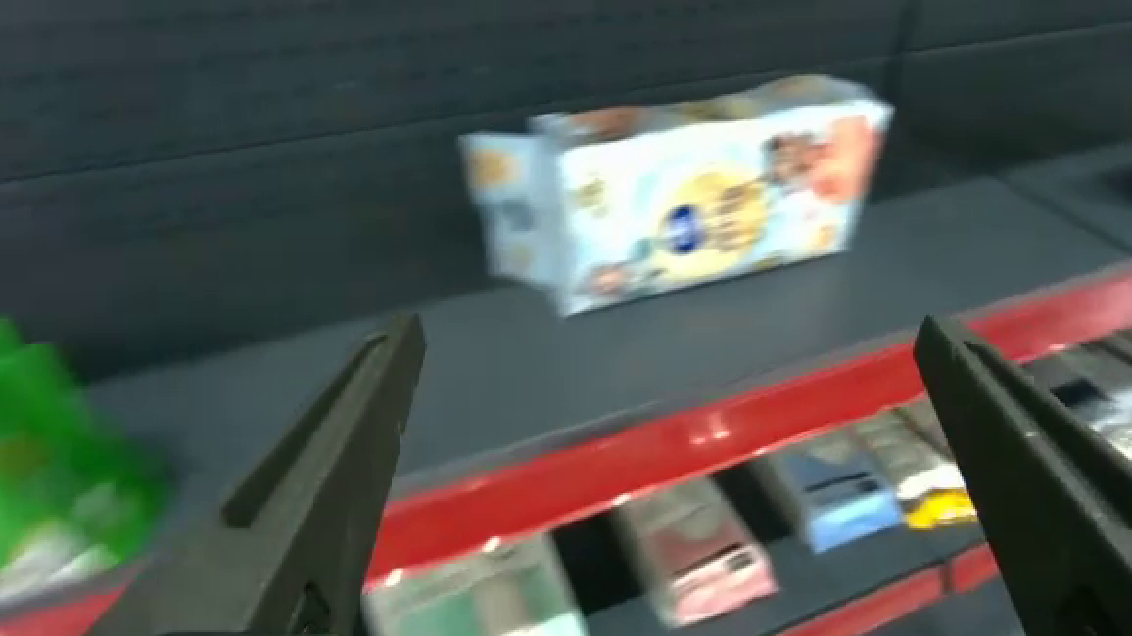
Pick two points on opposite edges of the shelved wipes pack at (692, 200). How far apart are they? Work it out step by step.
Physical span ≈ 11.1 cm
Edges: (670, 104), (711, 279)
Span in the image = √((711 − 670)² + (279 − 104)²) = 180 px
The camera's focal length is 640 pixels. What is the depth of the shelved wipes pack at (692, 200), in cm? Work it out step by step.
Distance from the camera = focal length × physical span ÷ span in the image = 640 × 11.1 ÷ 180 = 39.5 cm
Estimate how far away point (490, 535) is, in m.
0.344
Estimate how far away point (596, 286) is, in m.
0.398
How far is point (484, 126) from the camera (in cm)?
54.8
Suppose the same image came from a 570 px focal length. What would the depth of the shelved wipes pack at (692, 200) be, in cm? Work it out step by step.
Distance from the camera = focal length × physical span ÷ span in the image = 570 × 11.1 ÷ 180 = 35.1 cm
